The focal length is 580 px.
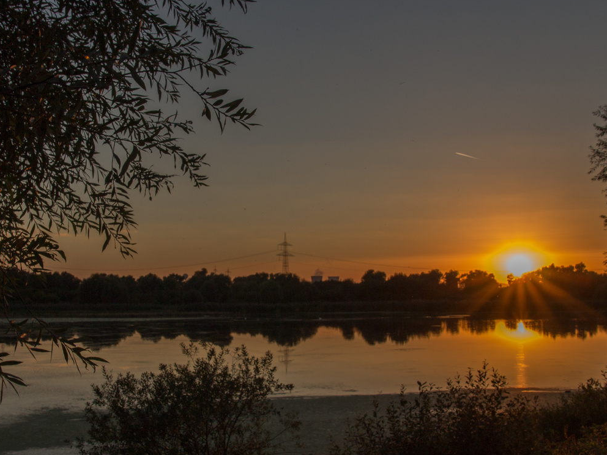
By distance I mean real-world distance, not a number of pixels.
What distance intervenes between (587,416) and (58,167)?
10358 mm

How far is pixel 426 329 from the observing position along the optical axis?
4297cm

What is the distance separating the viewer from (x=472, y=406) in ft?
26.6

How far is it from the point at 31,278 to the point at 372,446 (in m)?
5.47

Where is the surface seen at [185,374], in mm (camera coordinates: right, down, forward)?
(-1605, 1999, 7895)

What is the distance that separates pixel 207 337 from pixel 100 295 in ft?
35.0

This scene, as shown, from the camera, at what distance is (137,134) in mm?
3727

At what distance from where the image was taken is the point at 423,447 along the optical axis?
24.9ft

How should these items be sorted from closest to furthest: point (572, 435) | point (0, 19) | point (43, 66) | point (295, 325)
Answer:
1. point (43, 66)
2. point (0, 19)
3. point (572, 435)
4. point (295, 325)

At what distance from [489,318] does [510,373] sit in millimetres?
41707

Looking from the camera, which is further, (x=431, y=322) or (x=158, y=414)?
(x=431, y=322)

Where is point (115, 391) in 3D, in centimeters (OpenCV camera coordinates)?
(-251, 219, 776)

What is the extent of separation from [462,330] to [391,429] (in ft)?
120

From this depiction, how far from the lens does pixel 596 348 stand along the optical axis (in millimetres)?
29642

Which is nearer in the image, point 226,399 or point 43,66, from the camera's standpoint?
point 43,66

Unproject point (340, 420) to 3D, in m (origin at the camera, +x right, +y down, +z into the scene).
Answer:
(0.81, 4.25, 12.82)

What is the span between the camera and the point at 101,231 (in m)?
4.17

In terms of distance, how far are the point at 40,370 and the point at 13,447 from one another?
10861 millimetres

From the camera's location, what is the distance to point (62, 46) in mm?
3150

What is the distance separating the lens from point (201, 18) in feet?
15.0

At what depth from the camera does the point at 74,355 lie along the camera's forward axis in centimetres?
277

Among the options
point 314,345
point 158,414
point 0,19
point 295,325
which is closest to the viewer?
point 0,19

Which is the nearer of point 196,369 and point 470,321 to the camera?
point 196,369
